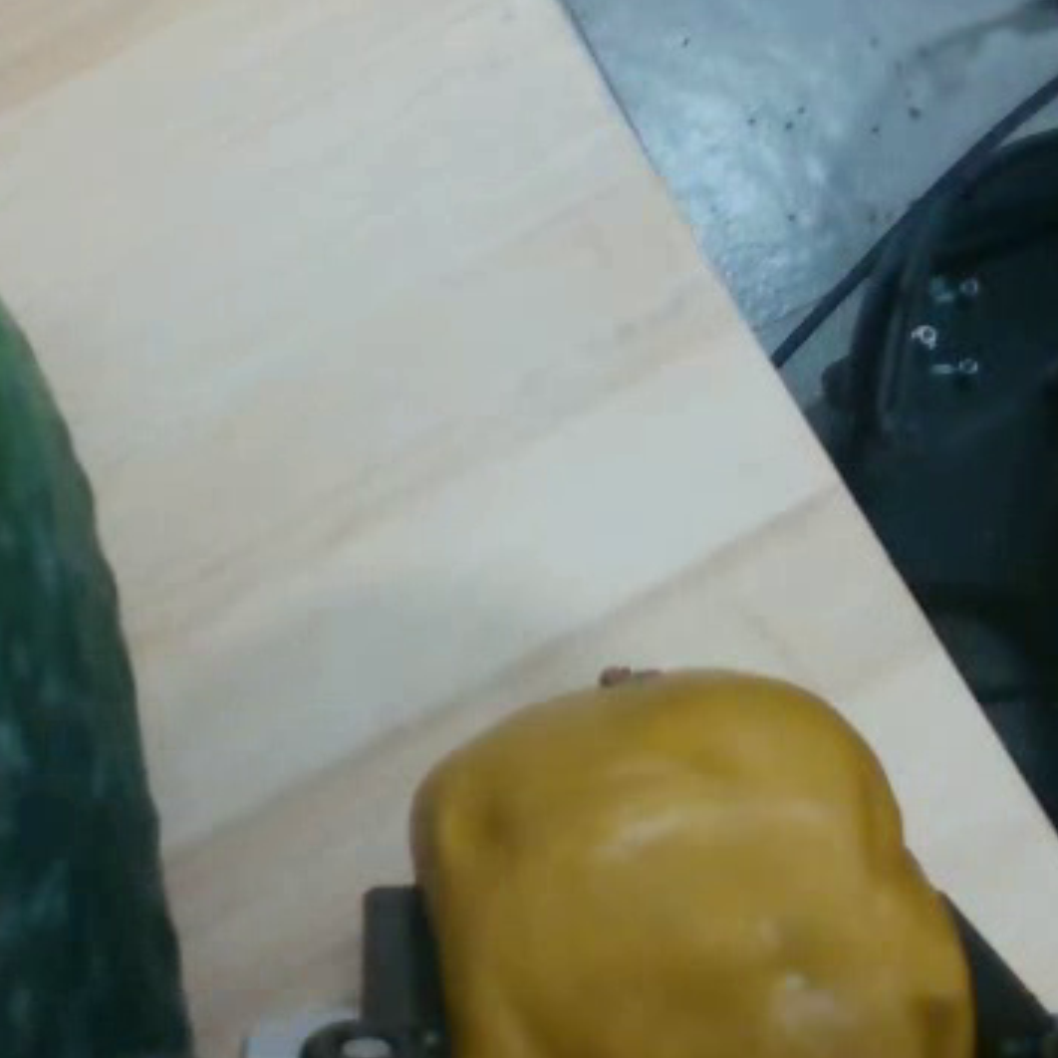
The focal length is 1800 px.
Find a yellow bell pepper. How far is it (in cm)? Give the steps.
Location: (700, 957)
Endpoints: (437, 965), (1002, 965)
Size in the image = 1002 - 437 = 565 px
Physical size ≈ 4.8 cm
Depth = focal length · physical size / size in the image = 1800 · 4.8 / 565 = 15.3 cm
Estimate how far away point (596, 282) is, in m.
0.24
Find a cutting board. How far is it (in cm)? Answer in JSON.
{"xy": [387, 330], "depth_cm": 24.1}
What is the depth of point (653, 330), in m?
0.24
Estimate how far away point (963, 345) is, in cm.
78.5
